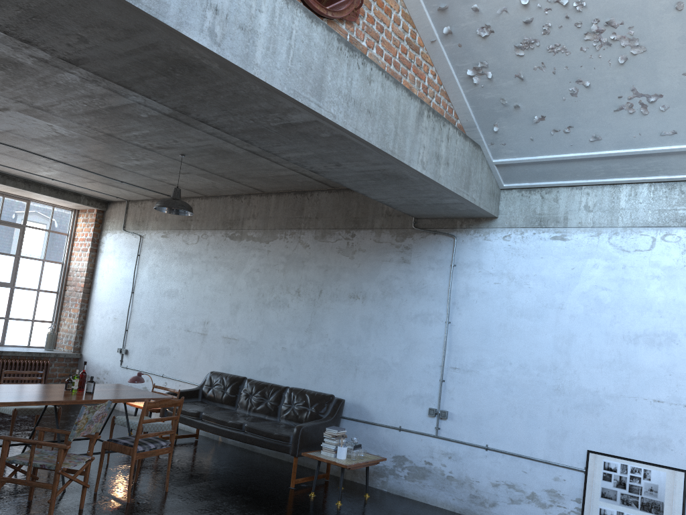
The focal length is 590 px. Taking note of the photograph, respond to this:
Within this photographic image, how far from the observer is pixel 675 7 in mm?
4583

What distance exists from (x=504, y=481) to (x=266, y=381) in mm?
3705

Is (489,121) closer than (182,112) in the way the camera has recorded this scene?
No

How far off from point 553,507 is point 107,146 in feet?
22.4

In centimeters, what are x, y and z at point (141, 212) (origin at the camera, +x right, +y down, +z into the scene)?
(-382, -85, 1127)

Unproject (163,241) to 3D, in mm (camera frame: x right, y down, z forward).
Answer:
(-3252, -297, 10742)

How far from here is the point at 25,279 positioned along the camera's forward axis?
1159 centimetres

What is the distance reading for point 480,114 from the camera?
623 centimetres

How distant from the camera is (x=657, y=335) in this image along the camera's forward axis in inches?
231

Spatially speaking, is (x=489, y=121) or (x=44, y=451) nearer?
(x=44, y=451)

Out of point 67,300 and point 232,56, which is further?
point 67,300

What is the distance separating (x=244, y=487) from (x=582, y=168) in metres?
5.14

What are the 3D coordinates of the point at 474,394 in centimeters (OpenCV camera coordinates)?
(152, 158, 686)

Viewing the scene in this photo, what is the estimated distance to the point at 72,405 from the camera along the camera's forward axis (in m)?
10.6

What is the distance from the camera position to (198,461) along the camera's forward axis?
25.3ft

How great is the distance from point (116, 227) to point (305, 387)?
569cm

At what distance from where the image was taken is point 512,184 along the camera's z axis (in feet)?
22.8

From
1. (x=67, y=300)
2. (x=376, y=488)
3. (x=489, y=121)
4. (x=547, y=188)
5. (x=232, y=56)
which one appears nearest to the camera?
(x=232, y=56)

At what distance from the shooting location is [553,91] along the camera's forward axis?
5.66m

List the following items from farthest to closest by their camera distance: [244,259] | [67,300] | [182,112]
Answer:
[67,300] → [244,259] → [182,112]

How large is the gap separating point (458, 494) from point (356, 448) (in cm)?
127

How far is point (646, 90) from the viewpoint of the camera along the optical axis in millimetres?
5275

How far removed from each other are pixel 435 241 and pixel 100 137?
438cm
